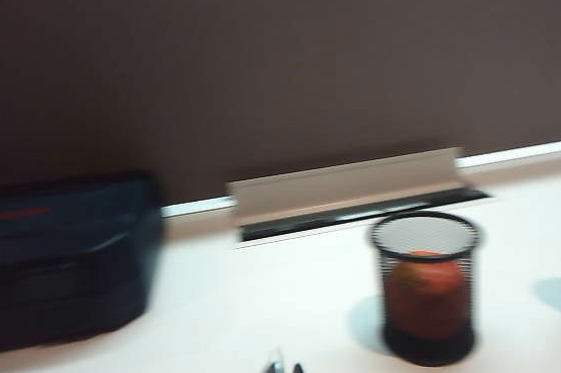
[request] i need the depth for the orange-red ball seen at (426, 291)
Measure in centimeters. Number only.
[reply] 35.0
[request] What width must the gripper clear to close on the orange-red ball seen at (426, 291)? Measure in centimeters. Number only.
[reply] 6.1
